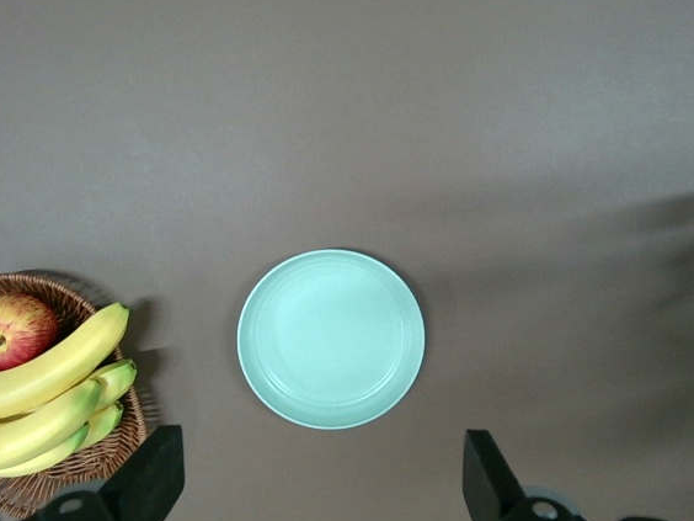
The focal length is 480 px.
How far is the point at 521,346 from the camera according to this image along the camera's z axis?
538 millimetres

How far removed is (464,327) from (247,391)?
10.00 inches

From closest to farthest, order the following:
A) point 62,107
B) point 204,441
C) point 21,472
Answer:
1. point 21,472
2. point 62,107
3. point 204,441

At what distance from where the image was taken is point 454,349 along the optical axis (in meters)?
0.535

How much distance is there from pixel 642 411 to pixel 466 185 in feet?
1.136

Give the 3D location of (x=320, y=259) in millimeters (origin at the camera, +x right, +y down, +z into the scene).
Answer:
(-28, -1, 505)

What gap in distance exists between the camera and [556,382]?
54.5 cm

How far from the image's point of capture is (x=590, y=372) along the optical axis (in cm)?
54.4

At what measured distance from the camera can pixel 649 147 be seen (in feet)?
1.680

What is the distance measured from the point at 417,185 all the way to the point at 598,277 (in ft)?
0.760

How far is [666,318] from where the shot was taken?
1.769ft

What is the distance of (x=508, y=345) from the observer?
53.7cm

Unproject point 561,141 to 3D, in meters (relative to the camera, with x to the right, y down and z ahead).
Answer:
(0.230, -0.128, 0.508)

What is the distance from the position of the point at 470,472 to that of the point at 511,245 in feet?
1.366

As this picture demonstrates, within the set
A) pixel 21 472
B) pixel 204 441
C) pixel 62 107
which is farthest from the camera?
pixel 204 441

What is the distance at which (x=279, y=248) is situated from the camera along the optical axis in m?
0.514

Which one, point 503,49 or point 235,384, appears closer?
point 503,49

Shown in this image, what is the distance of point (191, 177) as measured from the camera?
0.500 metres

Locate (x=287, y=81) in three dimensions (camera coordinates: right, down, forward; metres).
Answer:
(-0.060, -0.181, 0.491)

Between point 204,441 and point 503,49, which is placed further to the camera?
point 204,441

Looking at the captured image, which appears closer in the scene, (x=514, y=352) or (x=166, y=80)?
(x=166, y=80)

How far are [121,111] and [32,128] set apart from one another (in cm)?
9.1

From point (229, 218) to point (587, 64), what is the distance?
1.342 feet
